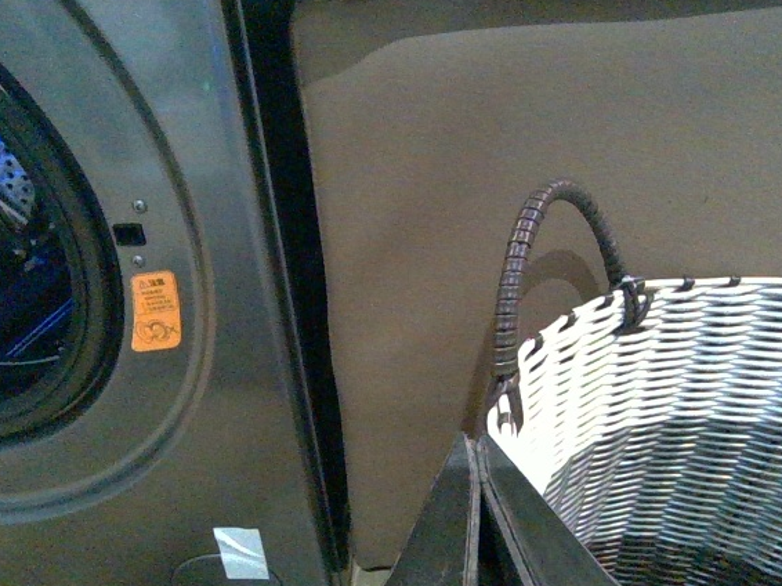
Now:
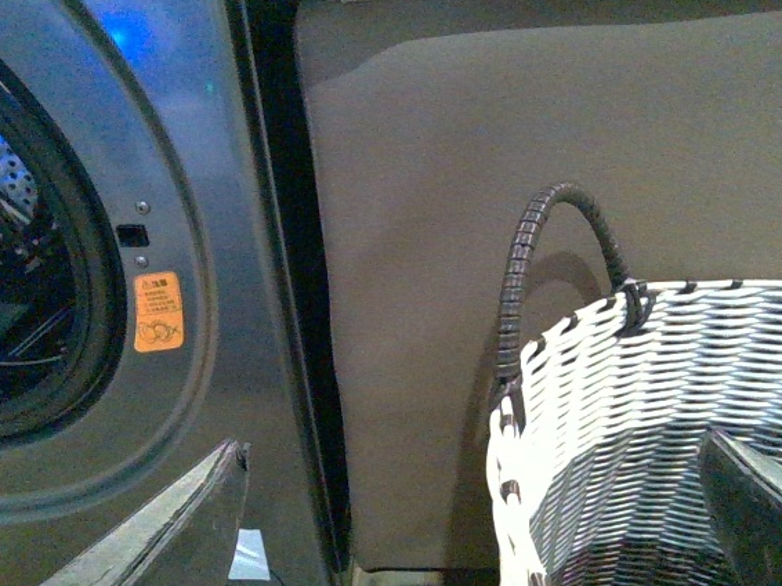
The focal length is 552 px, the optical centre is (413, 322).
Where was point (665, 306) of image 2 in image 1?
[663, 303]
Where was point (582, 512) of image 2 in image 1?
[581, 510]
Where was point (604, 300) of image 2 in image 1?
[602, 298]
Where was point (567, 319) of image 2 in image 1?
[564, 317]
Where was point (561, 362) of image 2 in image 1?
[559, 360]
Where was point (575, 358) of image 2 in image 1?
[573, 356]
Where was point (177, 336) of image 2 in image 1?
[174, 335]
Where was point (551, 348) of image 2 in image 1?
[549, 346]
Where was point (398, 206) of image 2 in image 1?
[396, 204]
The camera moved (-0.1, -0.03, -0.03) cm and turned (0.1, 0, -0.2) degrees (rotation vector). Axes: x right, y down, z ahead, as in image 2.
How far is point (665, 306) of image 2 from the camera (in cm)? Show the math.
Match in image 1: (663, 303)
Lens distortion: small
Without the rotation = (663, 303) rotated by (-0.1, 0, 0.2) degrees = (663, 305)
Disparity in x = 663 − 665 = -2 px, too small to triangulate
Depth ≈ 29.6 cm
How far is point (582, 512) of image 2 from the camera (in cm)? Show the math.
Match in image 1: (581, 510)
Lens distortion: small
Without the rotation = (581, 510) rotated by (-0.1, 0, 0.2) degrees = (580, 512)
Disparity in x = 580 − 582 = -2 px, too small to triangulate
Depth ≈ 36.4 cm
